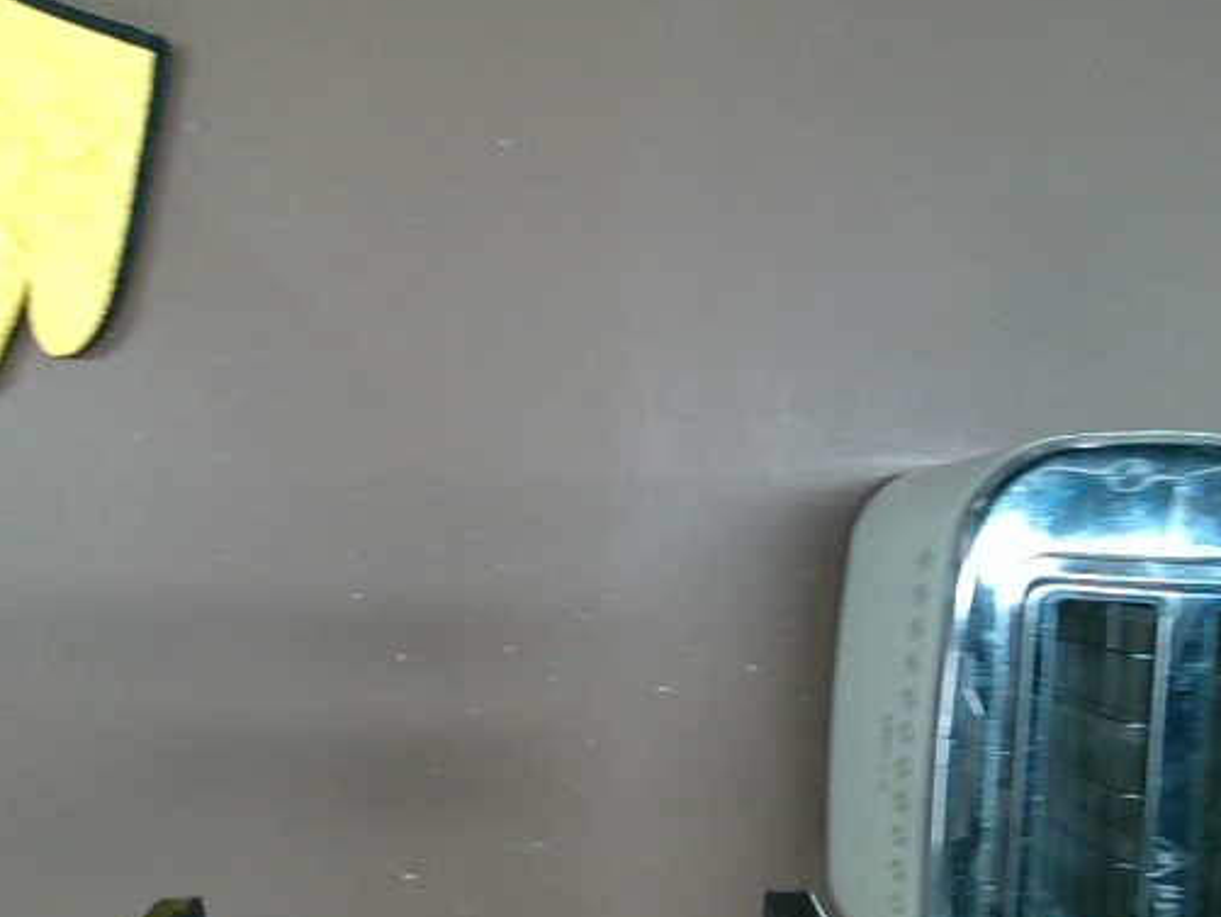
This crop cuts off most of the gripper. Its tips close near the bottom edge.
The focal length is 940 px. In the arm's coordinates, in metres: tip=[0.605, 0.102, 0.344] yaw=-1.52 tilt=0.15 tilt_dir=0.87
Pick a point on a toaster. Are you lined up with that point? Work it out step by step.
Toaster: pixel (1073, 837)
Going straight down, the gripper lands at: (591, 668)
Offset right in the image ≈ 0.189 m
Offset up in the image ≈ -0.049 m
Image right, in the arm's axes = (cos(yaw), sin(yaw)) = (cos(-1.52), sin(-1.52)) = (0.051, -0.999)
Image up, in the arm's axes = (-sin(yaw), cos(yaw)) = (0.999, 0.051)
Move = offset right · image right + offset up · image up = 0.189 · (0.051, -0.999) + (-0.049) · (0.999, 0.051) = (-0.039, -0.191) m
New position = tip + move = (0.605, 0.102) + (-0.039, -0.191) = (0.566, -0.089) m
Distance to move = √((-0.039)² + (-0.191)²) = 0.195 m
Lined up (within 0.02 m)? 0.195 ≥ 0.02, so no
